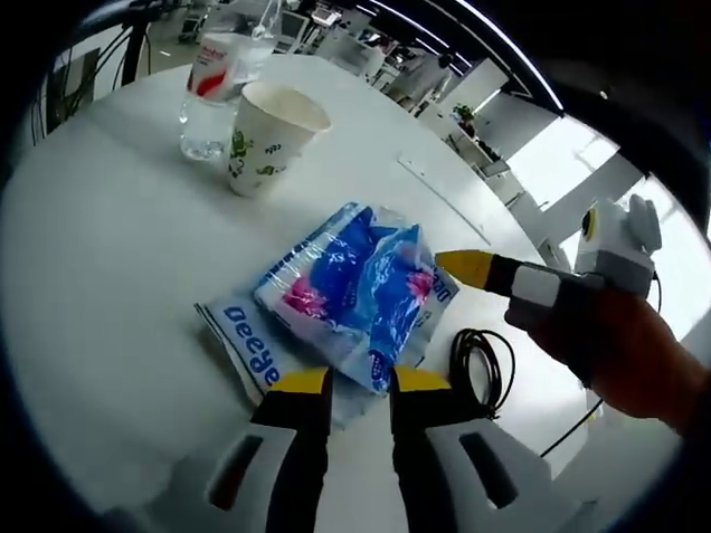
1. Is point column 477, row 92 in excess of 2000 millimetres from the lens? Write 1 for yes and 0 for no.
1
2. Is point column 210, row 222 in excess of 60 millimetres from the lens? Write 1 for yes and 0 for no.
1
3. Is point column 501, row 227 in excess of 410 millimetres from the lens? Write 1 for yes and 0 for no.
1
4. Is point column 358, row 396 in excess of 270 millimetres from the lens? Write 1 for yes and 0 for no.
0
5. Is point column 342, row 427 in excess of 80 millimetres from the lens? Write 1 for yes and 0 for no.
1
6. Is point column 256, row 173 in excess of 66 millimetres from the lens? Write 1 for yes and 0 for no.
1
